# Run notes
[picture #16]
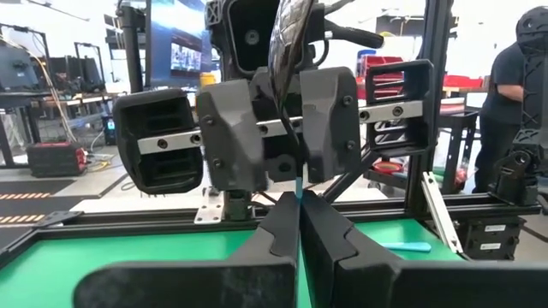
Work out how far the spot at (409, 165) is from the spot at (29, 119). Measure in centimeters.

458.1 centimetres

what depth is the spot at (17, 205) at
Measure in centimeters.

254.4 centimetres

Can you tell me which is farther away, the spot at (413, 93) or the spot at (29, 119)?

the spot at (29, 119)

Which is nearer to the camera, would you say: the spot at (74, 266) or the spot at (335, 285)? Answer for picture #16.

the spot at (335, 285)

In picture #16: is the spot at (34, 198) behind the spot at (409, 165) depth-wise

yes

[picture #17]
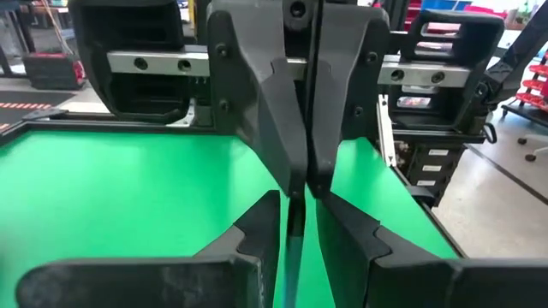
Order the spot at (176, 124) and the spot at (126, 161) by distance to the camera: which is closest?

the spot at (126, 161)

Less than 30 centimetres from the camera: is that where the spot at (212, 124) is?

no

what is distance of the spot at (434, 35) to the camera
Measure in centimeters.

13.4 centimetres

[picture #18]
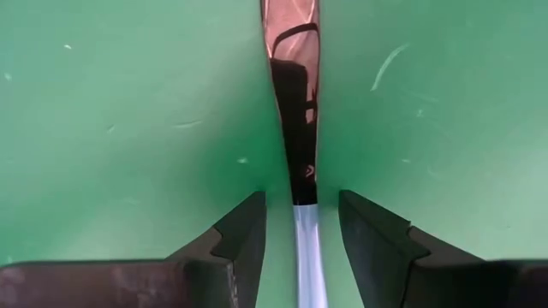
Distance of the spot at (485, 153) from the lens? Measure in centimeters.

10.8 centimetres

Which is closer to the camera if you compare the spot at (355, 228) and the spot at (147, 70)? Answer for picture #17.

the spot at (355, 228)

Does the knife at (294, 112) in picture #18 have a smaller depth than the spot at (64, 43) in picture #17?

yes

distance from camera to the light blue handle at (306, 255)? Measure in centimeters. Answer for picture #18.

11.0 centimetres

